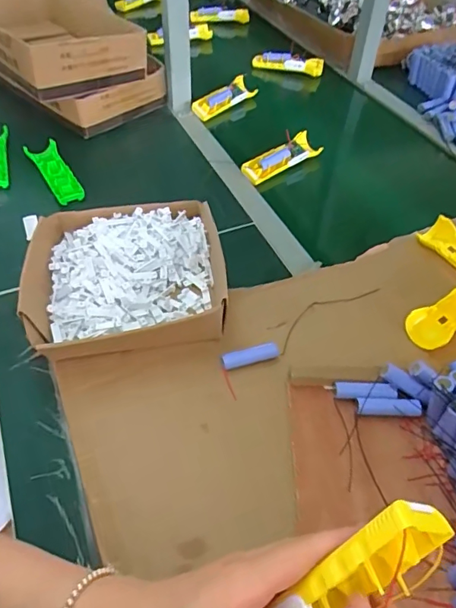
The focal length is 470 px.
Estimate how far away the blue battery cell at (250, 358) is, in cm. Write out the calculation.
Edge pixels: (221, 363), (278, 349)
Physical size ≈ 6.9 cm
Size in the image = √((278 - 221)² + (363 - 349)²) = 59 px
Depth = focal length · physical size / size in the image = 470 · 6.9 / 59 = 55.0 cm
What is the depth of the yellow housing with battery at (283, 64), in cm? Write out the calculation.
Edge pixels: (253, 57), (323, 69)
Physical size ≈ 16.8 cm
Size in the image = √((323 - 253)² + (69 - 57)²) = 71 px
Depth = focal length · physical size / size in the image = 470 · 16.8 / 71 = 111.2 cm
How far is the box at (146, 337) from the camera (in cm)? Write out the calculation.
Edge pixels: (19, 280), (227, 280)
Physical size ≈ 26.4 cm
Size in the image = 227 - 19 = 208 px
Depth = focal length · physical size / size in the image = 470 · 26.4 / 208 = 59.7 cm
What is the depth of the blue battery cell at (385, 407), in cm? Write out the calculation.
Edge pixels: (357, 407), (422, 408)
Physical size ≈ 6.9 cm
Size in the image = √((422 - 357)² + (408 - 407)²) = 65 px
Depth = focal length · physical size / size in the image = 470 · 6.9 / 65 = 49.9 cm
